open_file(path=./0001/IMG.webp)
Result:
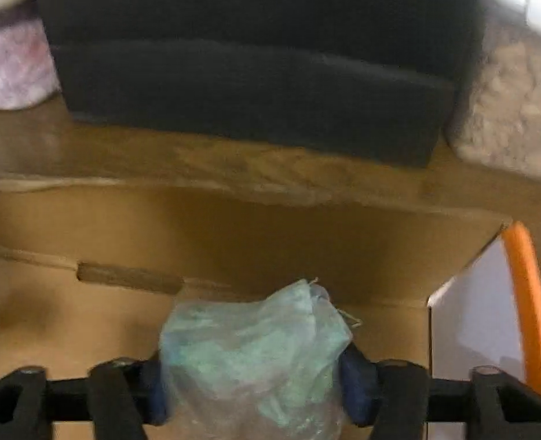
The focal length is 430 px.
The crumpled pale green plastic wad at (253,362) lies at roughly 10.7 cm from the camera.
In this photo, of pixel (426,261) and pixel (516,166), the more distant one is pixel (516,166).
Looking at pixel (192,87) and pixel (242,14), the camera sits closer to pixel (242,14).
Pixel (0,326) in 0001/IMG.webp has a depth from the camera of 18.9 cm.
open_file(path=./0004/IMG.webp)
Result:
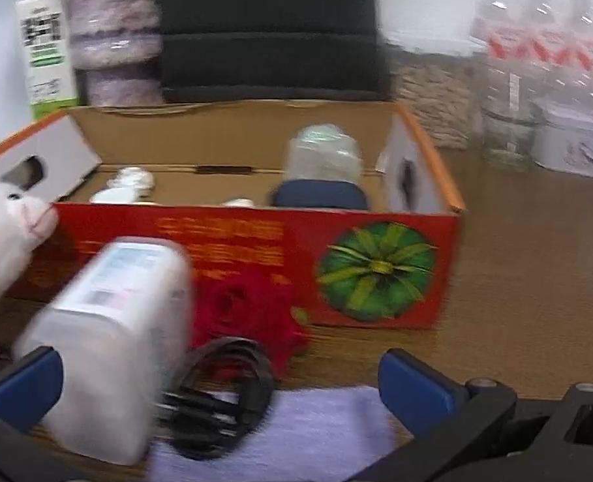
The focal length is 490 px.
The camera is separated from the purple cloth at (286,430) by 19.5 cm.
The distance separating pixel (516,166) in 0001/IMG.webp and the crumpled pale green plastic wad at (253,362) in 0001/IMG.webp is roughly 22.9 cm.
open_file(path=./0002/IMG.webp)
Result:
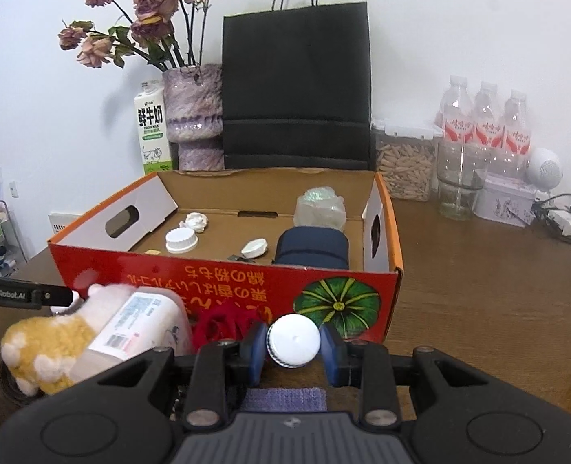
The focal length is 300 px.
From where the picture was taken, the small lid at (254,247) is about 32.7 cm away.
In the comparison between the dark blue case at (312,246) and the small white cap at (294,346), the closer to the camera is the small white cap.
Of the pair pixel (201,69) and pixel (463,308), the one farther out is pixel (201,69).
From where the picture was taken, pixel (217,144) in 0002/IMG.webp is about 57.3 cm away.
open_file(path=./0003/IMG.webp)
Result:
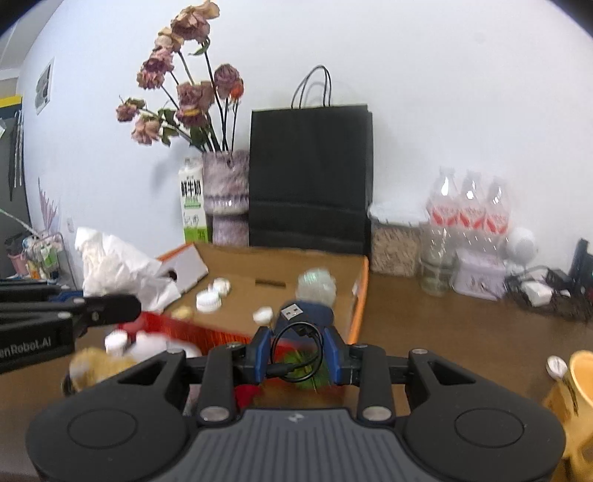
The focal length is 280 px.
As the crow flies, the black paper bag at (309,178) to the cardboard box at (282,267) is 18.6 cm.
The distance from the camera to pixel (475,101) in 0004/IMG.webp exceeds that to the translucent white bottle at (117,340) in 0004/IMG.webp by 35.0 cm.
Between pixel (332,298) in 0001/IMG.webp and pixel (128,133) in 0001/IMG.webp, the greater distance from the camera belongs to pixel (128,133) in 0001/IMG.webp.
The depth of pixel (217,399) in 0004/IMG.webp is 19.2 cm.
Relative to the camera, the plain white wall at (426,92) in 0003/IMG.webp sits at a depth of 45.2 cm.
